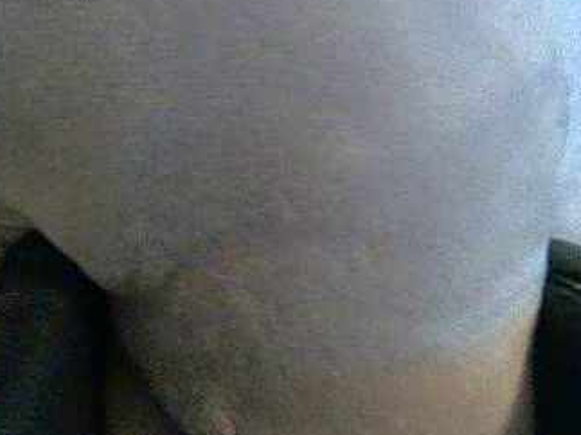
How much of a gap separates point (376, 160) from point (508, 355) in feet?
0.088

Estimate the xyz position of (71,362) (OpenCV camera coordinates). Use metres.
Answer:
(-0.021, 0.014, 0.070)

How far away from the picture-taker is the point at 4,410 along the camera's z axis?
0.061 m

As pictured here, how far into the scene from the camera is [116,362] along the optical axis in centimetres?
7.8

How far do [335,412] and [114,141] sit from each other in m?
0.033

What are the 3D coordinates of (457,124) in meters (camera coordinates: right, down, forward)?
(0.015, -0.008, 0.065)

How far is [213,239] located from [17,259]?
0.024 metres

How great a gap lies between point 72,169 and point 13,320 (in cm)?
1.7

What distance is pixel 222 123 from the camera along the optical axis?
0.195 ft

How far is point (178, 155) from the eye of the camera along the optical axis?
0.199ft

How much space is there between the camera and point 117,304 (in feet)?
0.249

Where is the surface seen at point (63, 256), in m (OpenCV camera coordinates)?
(-0.023, 0.004, 0.075)

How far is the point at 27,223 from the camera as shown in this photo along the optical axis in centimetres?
7.2

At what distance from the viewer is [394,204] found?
6.4cm

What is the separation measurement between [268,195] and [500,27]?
0.088 feet

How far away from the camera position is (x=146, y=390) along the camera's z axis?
3.00 inches

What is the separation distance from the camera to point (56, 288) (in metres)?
0.071

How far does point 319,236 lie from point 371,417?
0.062 ft
